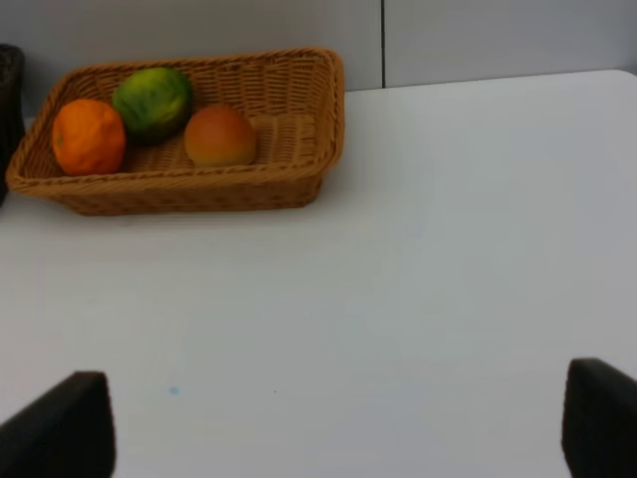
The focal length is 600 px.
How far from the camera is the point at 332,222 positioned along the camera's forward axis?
1.781 feet

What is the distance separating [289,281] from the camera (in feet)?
1.632

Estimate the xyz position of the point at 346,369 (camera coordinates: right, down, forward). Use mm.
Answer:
(22, 91, 433)

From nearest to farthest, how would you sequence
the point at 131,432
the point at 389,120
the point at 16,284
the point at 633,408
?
1. the point at 633,408
2. the point at 131,432
3. the point at 16,284
4. the point at 389,120

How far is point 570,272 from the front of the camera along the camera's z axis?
1.570 feet

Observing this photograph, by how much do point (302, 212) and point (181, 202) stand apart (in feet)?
0.359

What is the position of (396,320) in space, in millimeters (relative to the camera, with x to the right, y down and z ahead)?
(62, 59, 460)

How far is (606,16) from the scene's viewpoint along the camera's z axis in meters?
0.635

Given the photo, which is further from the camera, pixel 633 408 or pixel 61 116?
pixel 61 116

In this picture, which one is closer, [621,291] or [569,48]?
[621,291]

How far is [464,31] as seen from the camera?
2.108ft

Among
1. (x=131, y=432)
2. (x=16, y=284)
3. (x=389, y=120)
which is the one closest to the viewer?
(x=131, y=432)

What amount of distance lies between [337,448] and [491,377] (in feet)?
0.385

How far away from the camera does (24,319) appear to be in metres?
0.494

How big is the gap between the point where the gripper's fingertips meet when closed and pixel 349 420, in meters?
0.299

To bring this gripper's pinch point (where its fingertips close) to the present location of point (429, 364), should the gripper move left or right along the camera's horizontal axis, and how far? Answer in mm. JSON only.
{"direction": "right", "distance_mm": 76}

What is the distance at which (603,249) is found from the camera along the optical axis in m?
0.492

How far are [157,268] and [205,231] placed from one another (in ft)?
0.184

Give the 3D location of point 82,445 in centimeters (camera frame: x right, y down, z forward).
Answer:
(-4.1, 3.5, 10.6)

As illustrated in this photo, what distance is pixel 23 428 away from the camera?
0.093 meters

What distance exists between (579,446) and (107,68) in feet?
2.034

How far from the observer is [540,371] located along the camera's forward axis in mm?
419

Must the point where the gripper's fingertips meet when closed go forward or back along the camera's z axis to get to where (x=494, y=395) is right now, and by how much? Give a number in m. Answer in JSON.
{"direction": "forward", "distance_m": 0.290}

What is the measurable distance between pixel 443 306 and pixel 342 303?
0.078 meters

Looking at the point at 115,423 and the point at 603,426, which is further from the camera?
the point at 115,423

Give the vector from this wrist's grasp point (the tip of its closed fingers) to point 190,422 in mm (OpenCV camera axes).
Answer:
(-91, 93, 295)

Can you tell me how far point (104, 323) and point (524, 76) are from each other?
1.700ft
